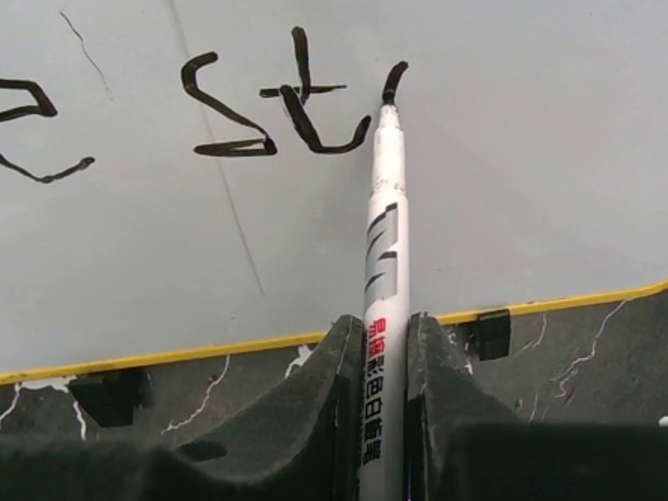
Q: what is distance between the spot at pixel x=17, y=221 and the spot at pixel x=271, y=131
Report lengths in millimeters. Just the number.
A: 84
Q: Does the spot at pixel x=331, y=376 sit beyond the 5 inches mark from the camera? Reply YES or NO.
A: NO
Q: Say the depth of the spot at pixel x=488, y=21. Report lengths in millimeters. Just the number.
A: 154
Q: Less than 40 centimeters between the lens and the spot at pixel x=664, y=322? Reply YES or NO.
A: YES
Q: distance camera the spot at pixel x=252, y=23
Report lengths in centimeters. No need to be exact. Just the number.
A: 16
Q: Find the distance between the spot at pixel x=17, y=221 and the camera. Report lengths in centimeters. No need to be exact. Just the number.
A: 21
